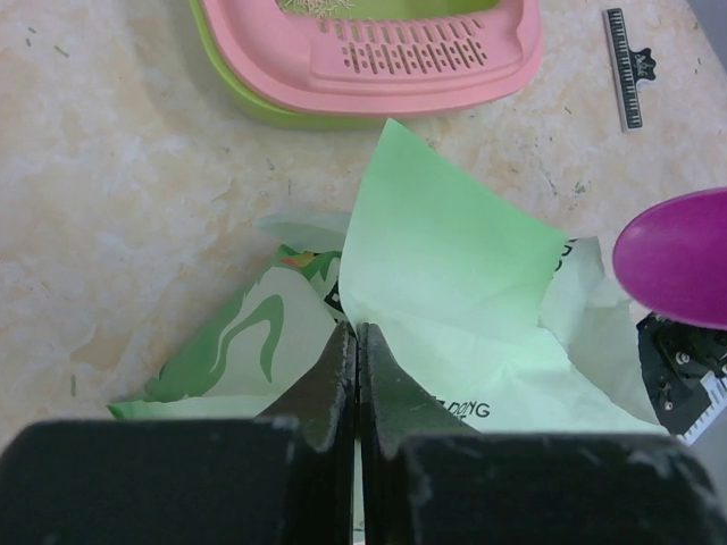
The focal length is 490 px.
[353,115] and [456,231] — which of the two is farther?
[353,115]

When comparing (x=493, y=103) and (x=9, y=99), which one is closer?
(x=9, y=99)

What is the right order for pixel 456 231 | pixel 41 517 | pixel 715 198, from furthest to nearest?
pixel 715 198
pixel 456 231
pixel 41 517

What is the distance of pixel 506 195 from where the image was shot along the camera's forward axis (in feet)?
1.585

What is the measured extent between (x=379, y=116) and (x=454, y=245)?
211 millimetres

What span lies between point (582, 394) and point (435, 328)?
101 millimetres

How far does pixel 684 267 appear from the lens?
0.204 metres

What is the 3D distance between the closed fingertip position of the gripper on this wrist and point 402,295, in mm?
23

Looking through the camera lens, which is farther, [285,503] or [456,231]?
[456,231]

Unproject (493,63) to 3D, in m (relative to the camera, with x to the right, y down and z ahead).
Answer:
(0.100, -0.162, 0.378)

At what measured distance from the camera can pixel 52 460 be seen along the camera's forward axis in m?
0.032

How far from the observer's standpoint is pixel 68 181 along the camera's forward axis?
13.88 inches

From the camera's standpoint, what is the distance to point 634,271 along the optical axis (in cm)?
20.7

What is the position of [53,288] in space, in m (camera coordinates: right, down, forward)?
(-0.217, 0.012, 0.339)

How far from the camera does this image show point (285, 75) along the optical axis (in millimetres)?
316

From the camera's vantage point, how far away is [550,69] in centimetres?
52.9

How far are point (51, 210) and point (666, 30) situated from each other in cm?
70.1

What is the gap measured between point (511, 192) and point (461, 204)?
0.346 metres

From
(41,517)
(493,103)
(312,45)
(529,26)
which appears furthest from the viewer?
(493,103)

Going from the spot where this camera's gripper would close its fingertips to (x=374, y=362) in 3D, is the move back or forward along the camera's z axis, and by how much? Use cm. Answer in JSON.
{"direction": "back", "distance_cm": 3.9}

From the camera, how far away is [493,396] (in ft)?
0.719

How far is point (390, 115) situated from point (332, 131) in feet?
0.277

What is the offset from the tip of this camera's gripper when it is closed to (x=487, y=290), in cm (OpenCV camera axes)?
(4.8, -1.3, 3.8)

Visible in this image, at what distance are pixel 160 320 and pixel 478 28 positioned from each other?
331mm

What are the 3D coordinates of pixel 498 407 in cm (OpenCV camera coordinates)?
(6.0, 6.0, 21.9)

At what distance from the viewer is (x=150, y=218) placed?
0.368 meters

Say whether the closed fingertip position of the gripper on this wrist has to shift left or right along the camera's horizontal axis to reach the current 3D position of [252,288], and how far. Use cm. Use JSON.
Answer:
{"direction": "left", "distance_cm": 8.1}
